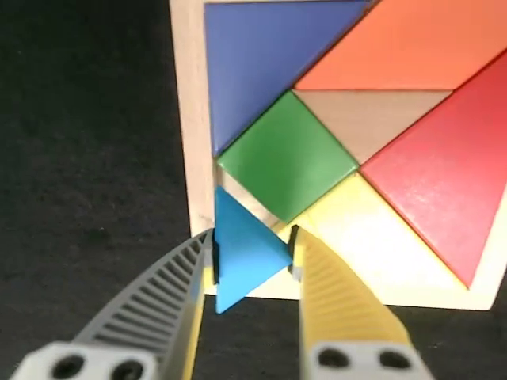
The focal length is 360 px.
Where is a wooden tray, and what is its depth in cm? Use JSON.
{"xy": [184, 119], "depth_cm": 12.4}
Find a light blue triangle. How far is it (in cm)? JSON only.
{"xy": [242, 253], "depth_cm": 11.4}
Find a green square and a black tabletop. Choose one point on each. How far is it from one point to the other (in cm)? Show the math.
Green square: at (287, 155), depth ≈ 12.5 cm
Black tabletop: at (96, 158), depth ≈ 13.9 cm
Gap in the image plane ≈ 7.2 cm
Depth gap = 13.9 − 12.5 = 1.4 cm
Straight-line distance = √(gap in the image plane² + depth gap²) = √(7.2² + 1.4²) = 7.3 cm
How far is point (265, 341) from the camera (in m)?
0.175
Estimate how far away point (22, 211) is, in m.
0.156
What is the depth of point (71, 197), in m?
0.150
